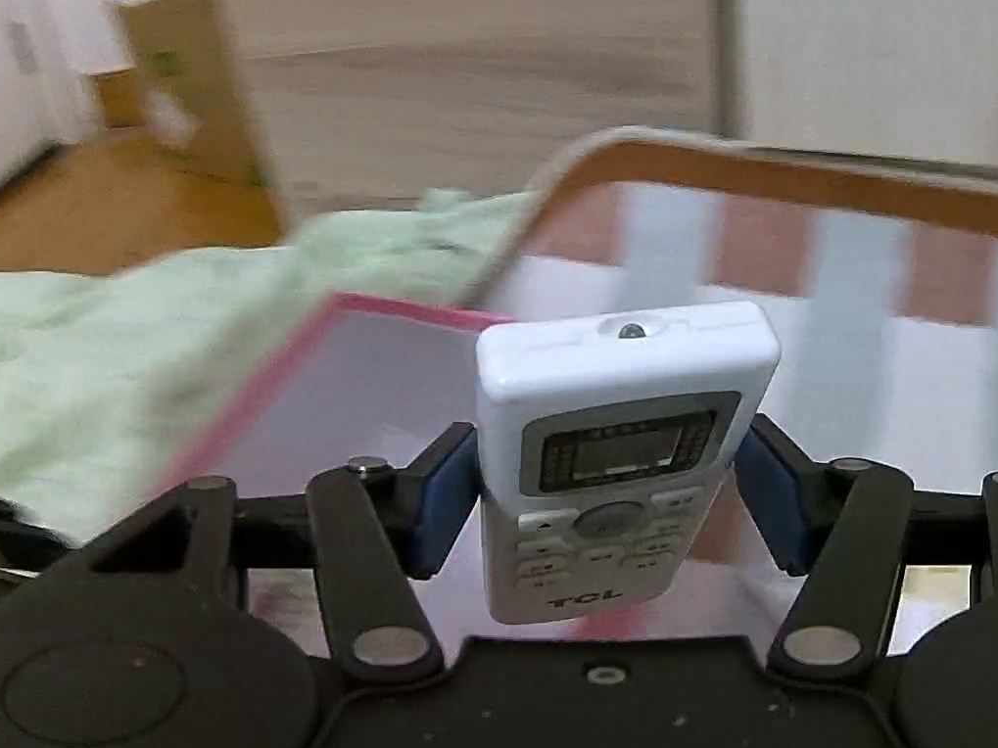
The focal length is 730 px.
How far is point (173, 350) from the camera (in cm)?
49.6
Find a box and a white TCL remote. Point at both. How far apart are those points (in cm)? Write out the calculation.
Box: pixel (193, 111), depth ≈ 79.1 cm
White TCL remote: pixel (612, 424), depth ≈ 10.5 cm
Gap across the image ≈ 55.9 cm
Depth gap = 79.1 - 10.5 = 68.6 cm
Straight-line distance = sqrt(gap across the image^2 + depth gap^2) = sqrt(55.9^2 + 68.6^2) = 88.5 cm
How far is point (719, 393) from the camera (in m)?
0.105
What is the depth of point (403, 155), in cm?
59.6
